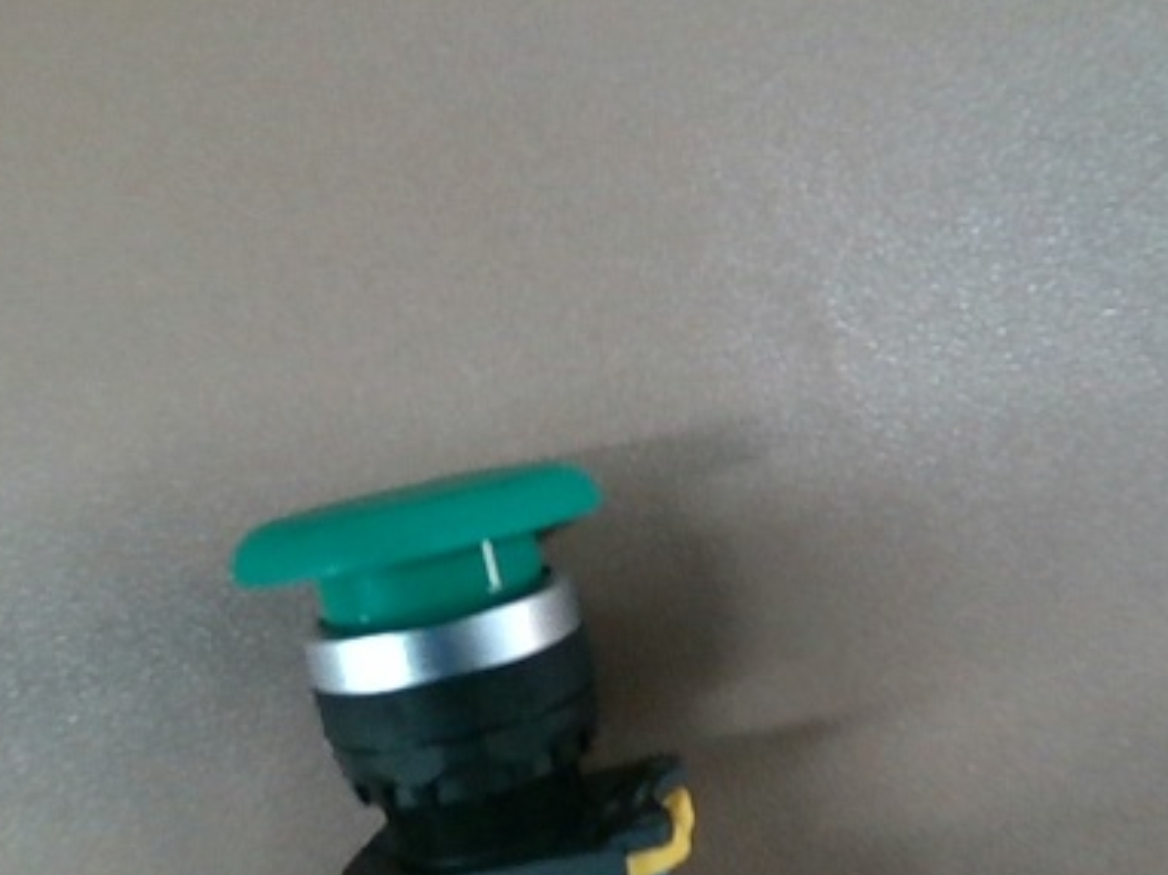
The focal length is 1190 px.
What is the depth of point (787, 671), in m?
0.142
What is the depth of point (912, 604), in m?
0.140
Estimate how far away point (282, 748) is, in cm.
14.6
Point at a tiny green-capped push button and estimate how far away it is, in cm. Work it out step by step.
Location: (438, 549)
Edges: (406, 487), (434, 621)
Apparent size = √((434 − 406)² + (621 − 487)²) = 137 px
Physical size ≈ 1.4 cm
Depth = focal length × physical size ÷ apparent size = 1190 × 1.4 ÷ 137 = 12.2 cm
